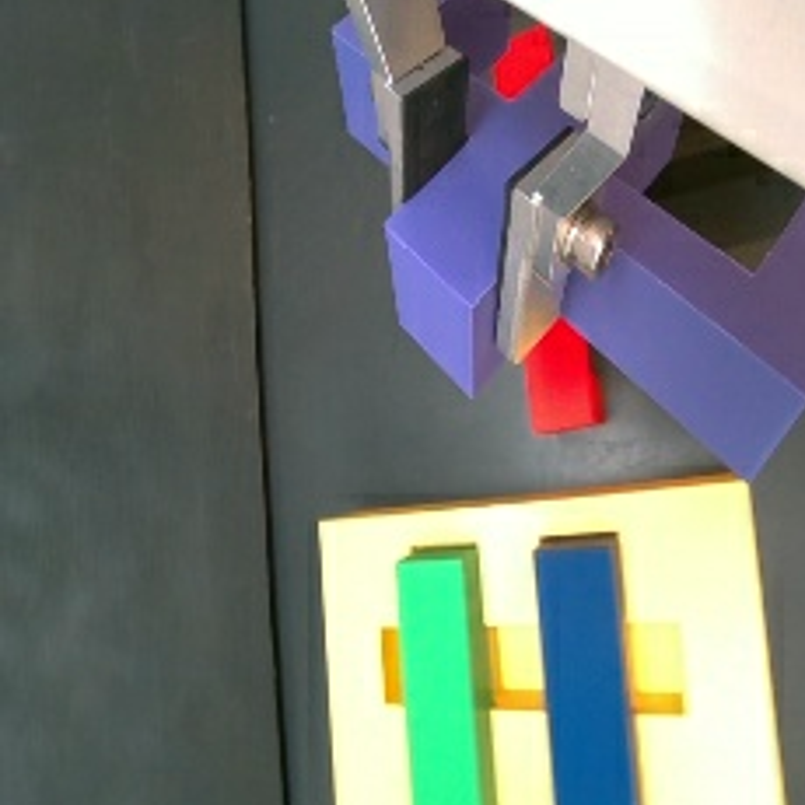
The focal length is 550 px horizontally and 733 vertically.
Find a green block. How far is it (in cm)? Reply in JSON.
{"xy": [446, 677], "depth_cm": 27.1}
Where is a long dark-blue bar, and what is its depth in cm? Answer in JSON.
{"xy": [579, 586], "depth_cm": 25.1}
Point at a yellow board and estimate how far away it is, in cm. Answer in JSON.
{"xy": [691, 582], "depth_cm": 25.9}
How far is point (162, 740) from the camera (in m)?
0.35
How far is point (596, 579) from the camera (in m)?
0.25
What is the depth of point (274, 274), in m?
0.42
